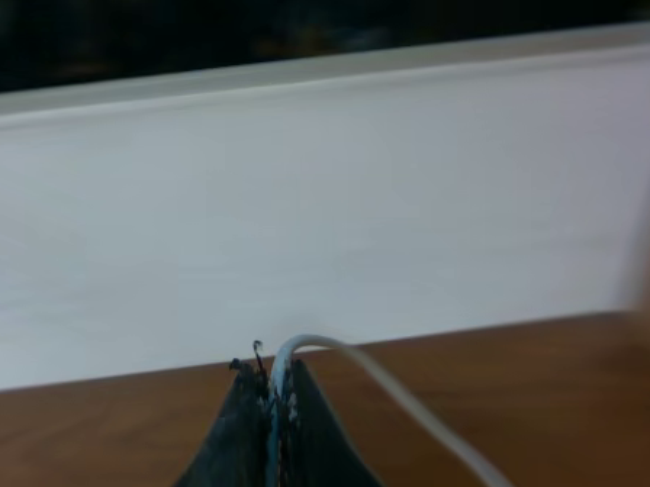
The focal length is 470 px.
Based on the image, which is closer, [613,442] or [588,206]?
[613,442]

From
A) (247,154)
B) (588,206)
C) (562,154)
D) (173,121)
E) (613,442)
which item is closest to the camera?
(173,121)

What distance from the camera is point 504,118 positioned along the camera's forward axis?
54.4 cm

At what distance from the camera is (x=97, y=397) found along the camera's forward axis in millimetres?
592

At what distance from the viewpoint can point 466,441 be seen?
537 mm

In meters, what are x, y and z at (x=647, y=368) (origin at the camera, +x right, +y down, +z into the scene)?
(0.386, 0.151, 0.620)

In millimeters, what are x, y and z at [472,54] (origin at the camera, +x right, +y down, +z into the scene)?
(151, -198, 508)

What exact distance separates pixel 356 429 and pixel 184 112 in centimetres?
39.9

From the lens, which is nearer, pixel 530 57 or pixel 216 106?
pixel 216 106

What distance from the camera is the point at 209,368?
632 millimetres

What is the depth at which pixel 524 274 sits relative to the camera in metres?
0.666

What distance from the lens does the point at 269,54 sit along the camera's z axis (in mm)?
513

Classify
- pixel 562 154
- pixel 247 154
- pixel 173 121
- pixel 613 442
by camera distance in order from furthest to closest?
pixel 562 154, pixel 613 442, pixel 247 154, pixel 173 121

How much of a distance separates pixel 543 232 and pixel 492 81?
0.219m

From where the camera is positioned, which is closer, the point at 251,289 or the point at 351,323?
the point at 251,289

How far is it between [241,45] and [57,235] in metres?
0.295

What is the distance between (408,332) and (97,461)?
427 millimetres

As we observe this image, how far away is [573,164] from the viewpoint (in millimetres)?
593

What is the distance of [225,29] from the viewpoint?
49.4 cm

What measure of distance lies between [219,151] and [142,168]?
85 mm

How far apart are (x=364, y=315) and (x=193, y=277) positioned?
235 millimetres

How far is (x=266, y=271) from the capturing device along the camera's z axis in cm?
57.8

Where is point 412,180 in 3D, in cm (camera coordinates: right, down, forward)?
(9.9, -7.3, 55.9)
